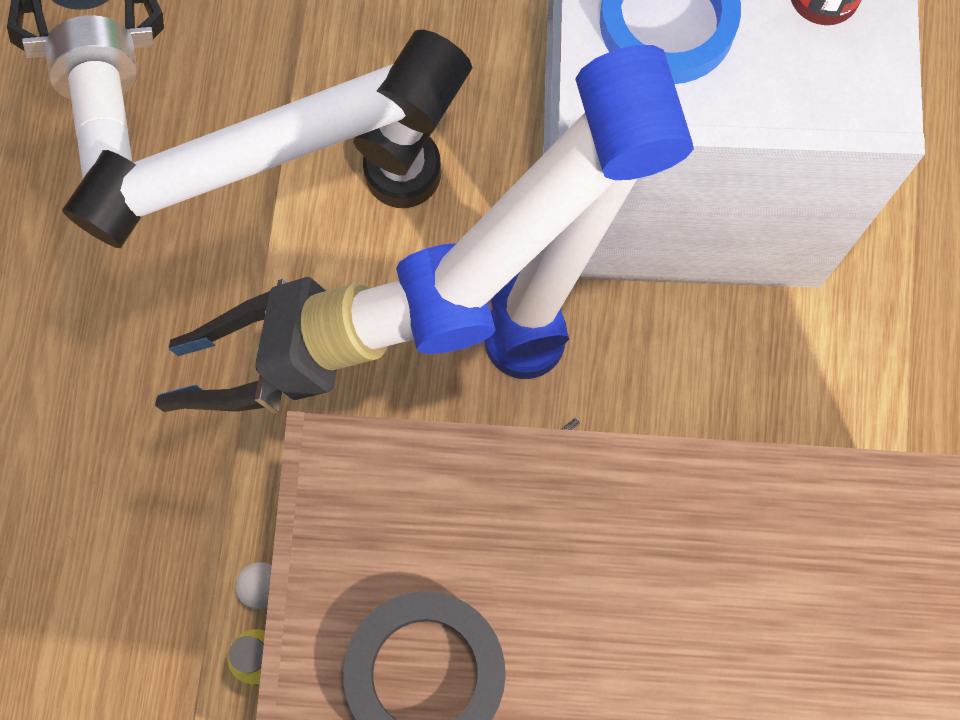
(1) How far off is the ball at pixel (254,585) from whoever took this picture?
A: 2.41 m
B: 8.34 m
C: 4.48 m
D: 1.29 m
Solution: D: 1.29 m
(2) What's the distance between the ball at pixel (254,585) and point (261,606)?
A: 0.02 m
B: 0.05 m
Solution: A: 0.02 m
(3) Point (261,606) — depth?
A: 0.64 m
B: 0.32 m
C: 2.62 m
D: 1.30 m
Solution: D: 1.30 m
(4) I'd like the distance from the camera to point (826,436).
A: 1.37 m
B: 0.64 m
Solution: A: 1.37 m
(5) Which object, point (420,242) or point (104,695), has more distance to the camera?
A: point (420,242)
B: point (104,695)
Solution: B: point (104,695)
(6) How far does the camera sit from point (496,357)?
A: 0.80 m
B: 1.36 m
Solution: B: 1.36 m
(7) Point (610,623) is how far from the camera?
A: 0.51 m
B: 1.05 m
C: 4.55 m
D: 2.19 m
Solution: B: 1.05 m
